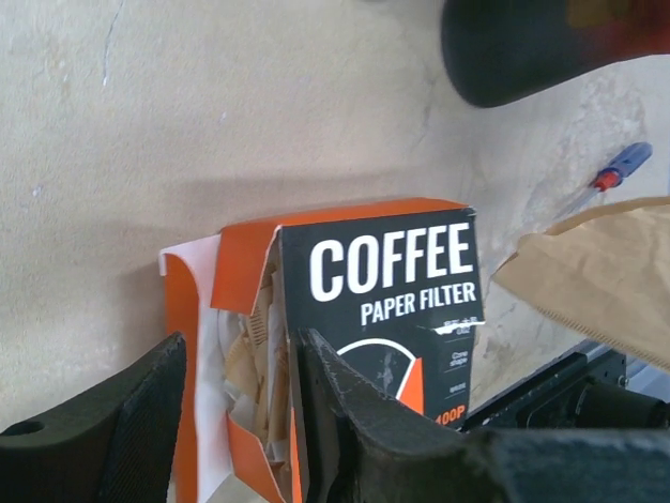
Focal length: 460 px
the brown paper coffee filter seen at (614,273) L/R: Right.
